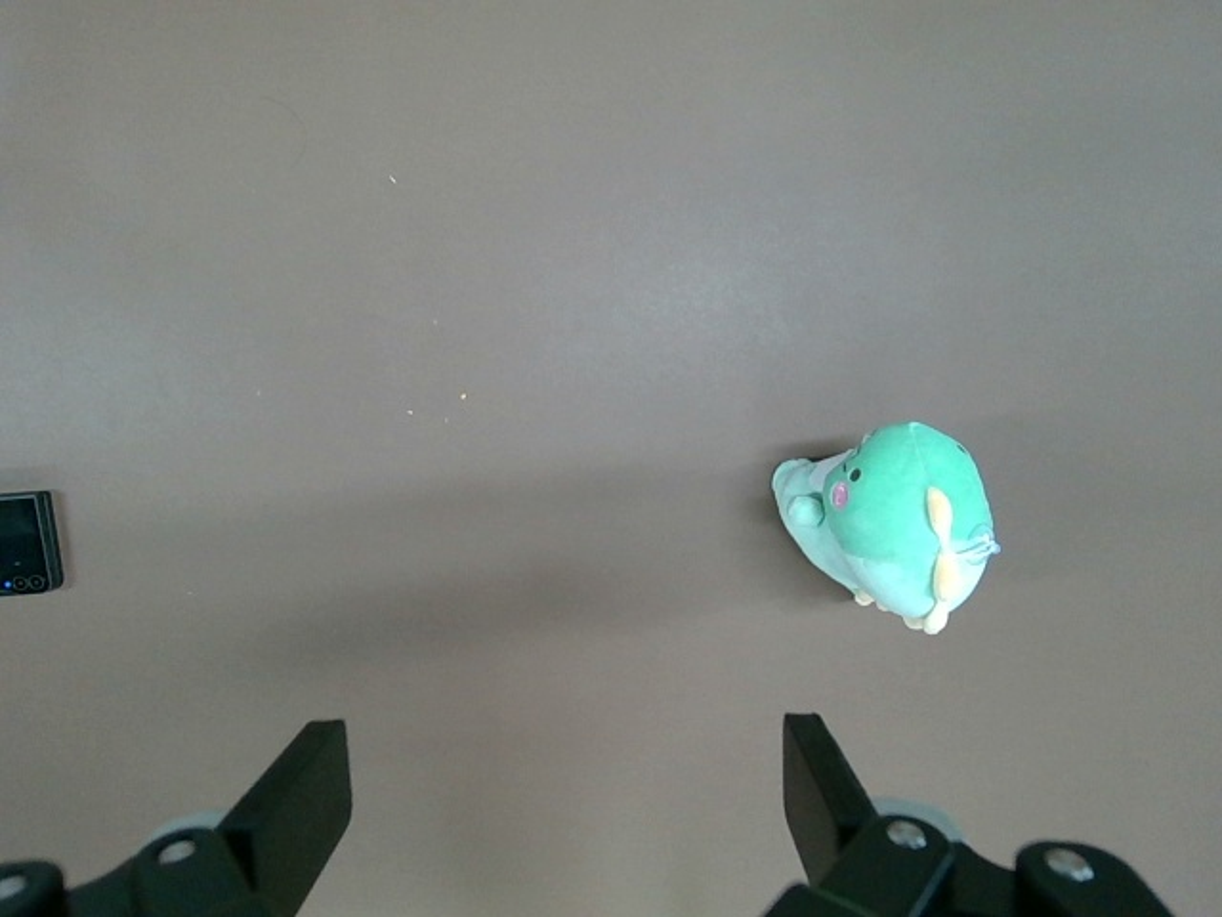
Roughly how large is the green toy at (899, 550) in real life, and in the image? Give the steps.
Actual span ~ 12.3 cm
Edge pixels: (862, 444), (929, 633)
Span in the image = sqrt((929 - 862)**2 + (633 - 444)**2) = 201 px
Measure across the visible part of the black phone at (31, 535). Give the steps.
Actual span ~ 8.4 cm
Edge pixels: (31, 491), (31, 593)
Span in the image = 593 - 491 = 102 px
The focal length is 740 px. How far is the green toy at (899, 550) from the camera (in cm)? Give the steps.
Distance from the camera = focal length * actual span / span in the image = 740 * 12.3 / 201 = 45.3 cm
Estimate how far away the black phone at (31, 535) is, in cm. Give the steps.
Distance from the camera = focal length * actual span / span in the image = 740 * 8.4 / 102 = 60.9 cm
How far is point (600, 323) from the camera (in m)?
0.592
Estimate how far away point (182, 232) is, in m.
0.581
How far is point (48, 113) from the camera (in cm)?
57.0
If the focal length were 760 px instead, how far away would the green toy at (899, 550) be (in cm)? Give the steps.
Distance from the camera = focal length * actual span / span in the image = 760 * 12.3 / 201 = 46.5 cm
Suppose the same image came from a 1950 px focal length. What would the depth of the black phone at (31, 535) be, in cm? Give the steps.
Distance from the camera = focal length * actual span / span in the image = 1950 * 8.4 / 102 = 160.6 cm
